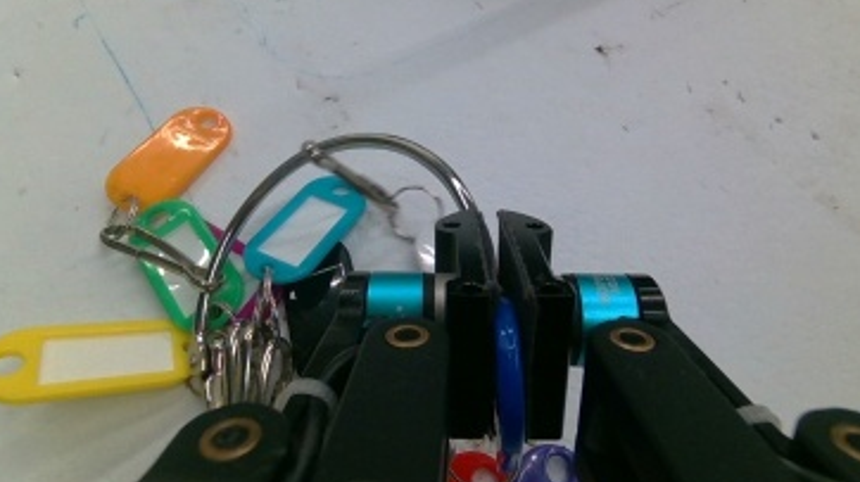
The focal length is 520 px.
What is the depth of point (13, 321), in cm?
14.5
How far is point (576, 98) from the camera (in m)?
0.202
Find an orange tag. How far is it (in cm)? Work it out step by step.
Location: (155, 174)
Edges: (119, 205), (223, 114)
Span in pixels = sqrt((223 - 119)^2 + (205 - 114)^2) = 138 px
Physical span ≈ 4.7 cm
Depth = focal length * physical span / span in pixels = 520 * 4.7 / 138 = 17.7 cm
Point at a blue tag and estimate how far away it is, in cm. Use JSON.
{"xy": [307, 226], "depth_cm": 16.0}
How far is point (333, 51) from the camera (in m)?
0.209
